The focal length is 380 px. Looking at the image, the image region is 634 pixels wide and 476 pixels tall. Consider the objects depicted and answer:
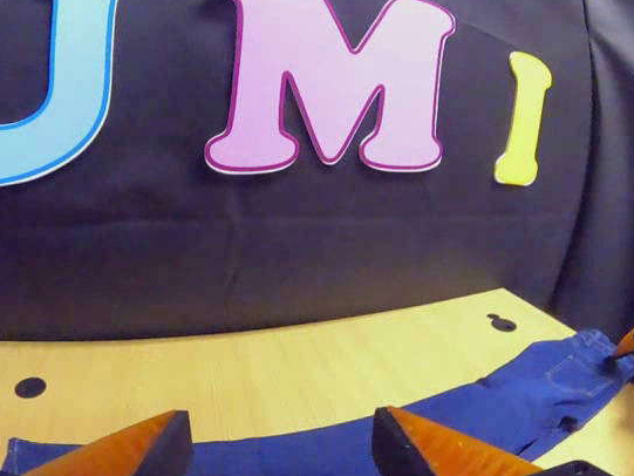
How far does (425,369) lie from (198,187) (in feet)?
1.38

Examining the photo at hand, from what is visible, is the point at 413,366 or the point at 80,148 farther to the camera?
the point at 413,366

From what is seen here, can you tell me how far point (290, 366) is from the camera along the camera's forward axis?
1.600 feet

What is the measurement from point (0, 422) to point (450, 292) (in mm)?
759

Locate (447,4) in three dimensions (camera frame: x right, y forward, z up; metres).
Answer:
(0.207, 0.439, 0.400)

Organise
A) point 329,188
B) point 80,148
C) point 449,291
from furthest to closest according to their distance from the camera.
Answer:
point 449,291 → point 329,188 → point 80,148

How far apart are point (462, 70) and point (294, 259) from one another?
0.41 m

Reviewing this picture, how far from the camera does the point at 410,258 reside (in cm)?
59.0

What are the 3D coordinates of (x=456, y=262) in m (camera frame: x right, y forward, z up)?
(0.251, 0.639, -0.047)

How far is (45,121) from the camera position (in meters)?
0.31

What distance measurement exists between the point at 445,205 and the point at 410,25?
31.7cm

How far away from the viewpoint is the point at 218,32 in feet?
1.15

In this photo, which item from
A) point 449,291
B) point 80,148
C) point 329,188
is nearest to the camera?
point 80,148

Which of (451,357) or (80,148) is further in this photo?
(451,357)

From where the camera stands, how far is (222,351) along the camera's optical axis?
1.643ft

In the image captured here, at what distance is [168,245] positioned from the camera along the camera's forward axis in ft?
1.44

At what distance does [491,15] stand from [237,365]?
73.9cm

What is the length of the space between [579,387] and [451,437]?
19.06 inches

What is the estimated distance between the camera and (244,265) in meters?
0.49

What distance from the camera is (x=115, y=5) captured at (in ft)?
0.96

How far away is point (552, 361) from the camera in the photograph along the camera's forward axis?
483mm

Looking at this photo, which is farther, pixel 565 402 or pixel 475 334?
pixel 475 334

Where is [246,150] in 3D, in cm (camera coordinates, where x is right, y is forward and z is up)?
(-7.9, 41.5, 11.5)
